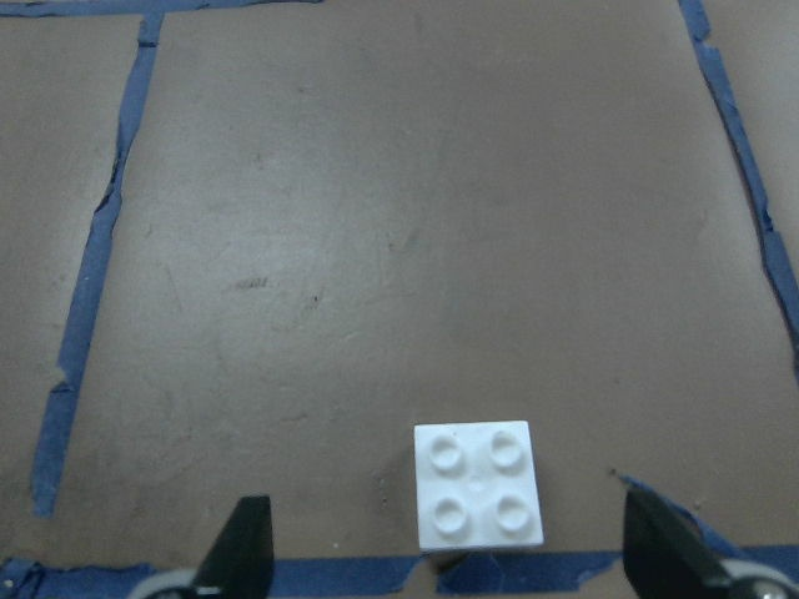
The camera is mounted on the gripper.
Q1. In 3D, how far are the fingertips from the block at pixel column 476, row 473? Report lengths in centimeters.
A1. About 1.7 centimeters

